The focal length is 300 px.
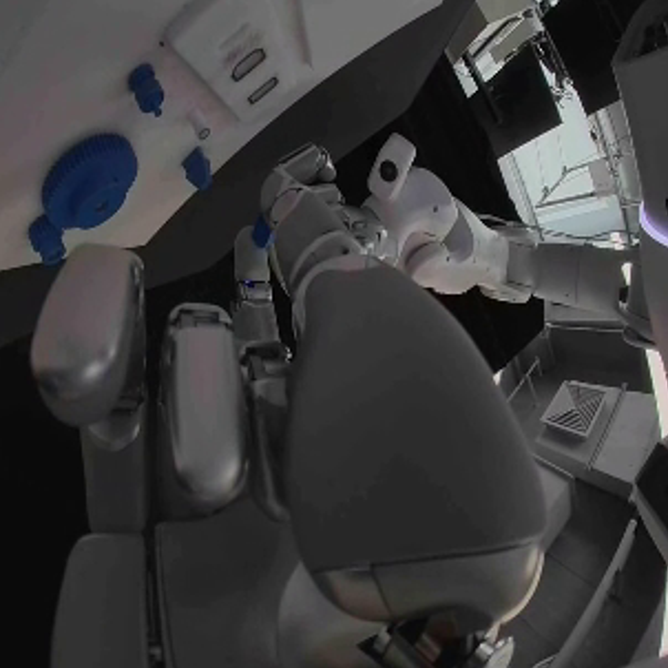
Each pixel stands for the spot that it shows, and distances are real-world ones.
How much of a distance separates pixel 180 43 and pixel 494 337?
1.71 m

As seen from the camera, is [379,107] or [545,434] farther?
[545,434]

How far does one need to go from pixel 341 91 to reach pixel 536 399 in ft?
11.39

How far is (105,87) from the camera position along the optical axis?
90 mm

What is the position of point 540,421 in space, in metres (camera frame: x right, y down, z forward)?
(2.102, 0.726, 2.579)

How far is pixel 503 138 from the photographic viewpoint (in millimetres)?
1308

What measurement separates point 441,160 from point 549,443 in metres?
2.36

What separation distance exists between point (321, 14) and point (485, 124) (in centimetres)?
166.4

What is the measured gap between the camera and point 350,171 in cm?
126.0

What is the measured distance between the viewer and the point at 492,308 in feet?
4.79

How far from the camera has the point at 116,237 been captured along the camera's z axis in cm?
21.8

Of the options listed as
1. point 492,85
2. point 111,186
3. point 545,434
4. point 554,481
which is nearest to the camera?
point 111,186

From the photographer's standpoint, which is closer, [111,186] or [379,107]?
[111,186]

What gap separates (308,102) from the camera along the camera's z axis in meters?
0.27

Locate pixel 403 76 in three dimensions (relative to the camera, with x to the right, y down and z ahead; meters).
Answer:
(0.115, -0.316, 0.383)

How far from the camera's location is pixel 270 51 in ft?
0.49

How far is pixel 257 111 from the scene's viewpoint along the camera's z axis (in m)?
0.21

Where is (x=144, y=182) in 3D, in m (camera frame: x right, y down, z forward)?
(-0.146, -0.094, 0.187)

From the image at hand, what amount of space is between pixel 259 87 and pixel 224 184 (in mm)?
163

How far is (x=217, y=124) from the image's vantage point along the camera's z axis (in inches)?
7.72

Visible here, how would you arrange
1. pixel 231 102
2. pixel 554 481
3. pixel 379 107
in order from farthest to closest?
pixel 554 481
pixel 379 107
pixel 231 102

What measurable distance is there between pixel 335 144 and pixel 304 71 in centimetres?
32.0
